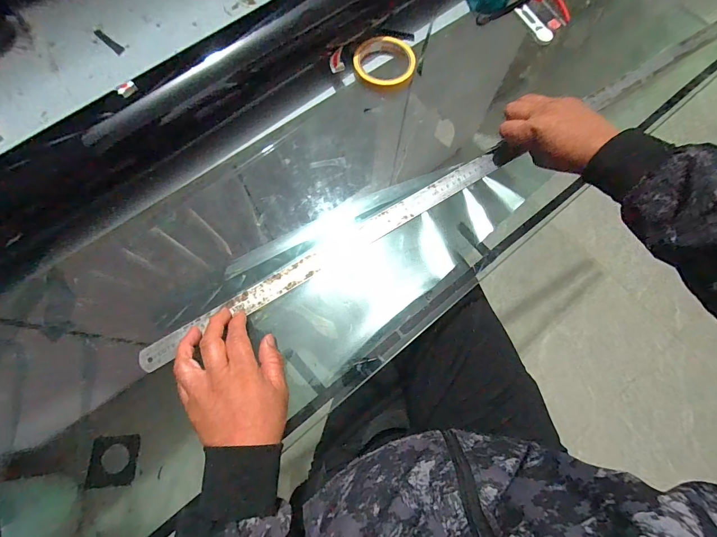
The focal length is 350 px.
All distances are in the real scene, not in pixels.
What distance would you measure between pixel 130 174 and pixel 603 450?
1.40 m

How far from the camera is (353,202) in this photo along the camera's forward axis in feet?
1.56

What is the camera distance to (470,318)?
47.5cm

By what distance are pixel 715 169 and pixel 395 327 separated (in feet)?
1.13

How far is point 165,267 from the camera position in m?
0.44

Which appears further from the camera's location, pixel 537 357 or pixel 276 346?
pixel 537 357

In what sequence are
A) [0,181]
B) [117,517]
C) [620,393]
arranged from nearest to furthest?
[0,181] < [117,517] < [620,393]

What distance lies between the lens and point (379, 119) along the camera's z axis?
51.1 cm

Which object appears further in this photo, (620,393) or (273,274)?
(620,393)

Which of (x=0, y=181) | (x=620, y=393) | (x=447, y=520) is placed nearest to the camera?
(x=447, y=520)

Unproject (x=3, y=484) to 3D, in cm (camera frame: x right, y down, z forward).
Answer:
(-79.2, 48.2, 77.3)

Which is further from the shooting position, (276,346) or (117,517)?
(117,517)

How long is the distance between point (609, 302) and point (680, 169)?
1044 millimetres

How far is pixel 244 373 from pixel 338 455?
213 mm

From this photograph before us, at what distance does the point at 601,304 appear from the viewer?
3.891ft

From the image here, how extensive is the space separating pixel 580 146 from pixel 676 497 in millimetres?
357

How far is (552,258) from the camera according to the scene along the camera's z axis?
119.9 centimetres

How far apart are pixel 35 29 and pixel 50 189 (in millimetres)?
323

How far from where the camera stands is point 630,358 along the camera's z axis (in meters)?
1.14

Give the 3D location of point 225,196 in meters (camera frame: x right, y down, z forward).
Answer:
(-0.183, -0.100, 0.478)

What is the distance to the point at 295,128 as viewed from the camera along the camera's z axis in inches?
20.06

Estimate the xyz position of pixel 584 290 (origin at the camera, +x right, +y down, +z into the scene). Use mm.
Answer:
(780, 77, 1196)

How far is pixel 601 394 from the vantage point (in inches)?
43.81
